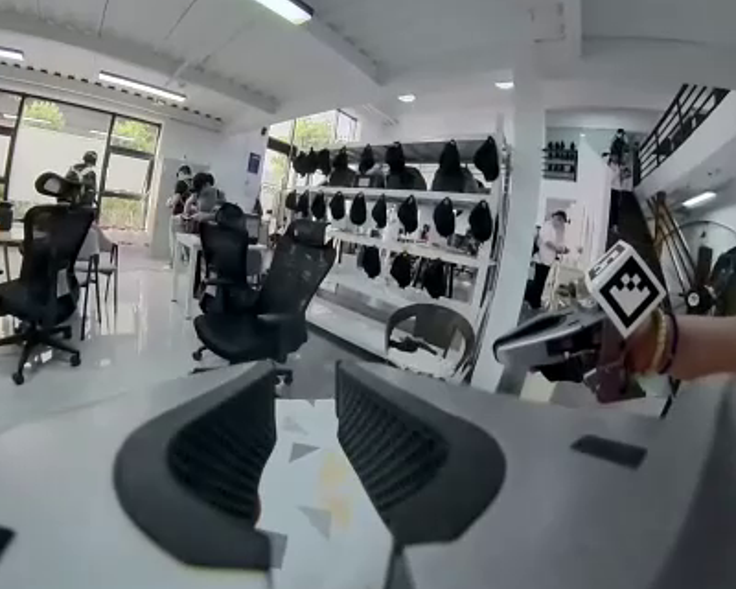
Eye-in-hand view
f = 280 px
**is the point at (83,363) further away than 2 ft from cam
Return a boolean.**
true

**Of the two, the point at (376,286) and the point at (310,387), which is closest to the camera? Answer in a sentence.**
The point at (310,387) is closer to the camera.

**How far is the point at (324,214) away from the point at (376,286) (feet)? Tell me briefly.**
About 2.8 ft, straight-line.

